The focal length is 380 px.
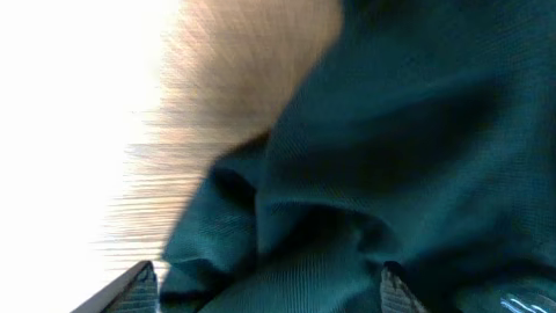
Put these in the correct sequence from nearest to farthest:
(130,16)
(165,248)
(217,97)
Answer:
(130,16) < (217,97) < (165,248)

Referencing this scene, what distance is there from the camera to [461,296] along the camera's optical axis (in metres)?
0.151

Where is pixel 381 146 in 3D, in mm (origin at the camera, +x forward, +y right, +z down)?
(115, 32, -3)

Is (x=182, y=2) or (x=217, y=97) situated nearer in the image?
(x=182, y=2)

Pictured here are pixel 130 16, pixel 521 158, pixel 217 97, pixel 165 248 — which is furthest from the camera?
pixel 165 248

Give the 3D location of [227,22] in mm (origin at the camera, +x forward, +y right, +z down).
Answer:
(84, -11, -30)

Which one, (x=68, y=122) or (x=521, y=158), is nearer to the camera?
(x=68, y=122)

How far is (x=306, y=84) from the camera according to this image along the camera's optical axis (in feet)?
0.332

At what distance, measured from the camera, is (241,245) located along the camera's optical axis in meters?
0.138

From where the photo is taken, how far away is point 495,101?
10.7 cm

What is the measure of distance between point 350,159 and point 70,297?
140mm

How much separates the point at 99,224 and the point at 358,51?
0.104 meters

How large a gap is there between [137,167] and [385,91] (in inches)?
2.98

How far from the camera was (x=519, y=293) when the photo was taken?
151mm

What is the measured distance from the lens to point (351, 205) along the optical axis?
4.72 inches

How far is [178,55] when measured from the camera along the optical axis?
88 millimetres

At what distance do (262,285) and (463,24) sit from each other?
0.101 m

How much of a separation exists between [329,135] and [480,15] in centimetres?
4.9

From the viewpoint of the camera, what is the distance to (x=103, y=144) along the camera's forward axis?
104 mm

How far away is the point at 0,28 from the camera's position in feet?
0.247

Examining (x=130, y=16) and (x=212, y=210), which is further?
(x=212, y=210)

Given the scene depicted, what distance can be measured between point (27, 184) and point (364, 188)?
10.2 centimetres

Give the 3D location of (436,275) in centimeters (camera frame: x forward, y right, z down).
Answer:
(14.6, 6.1, 4.6)
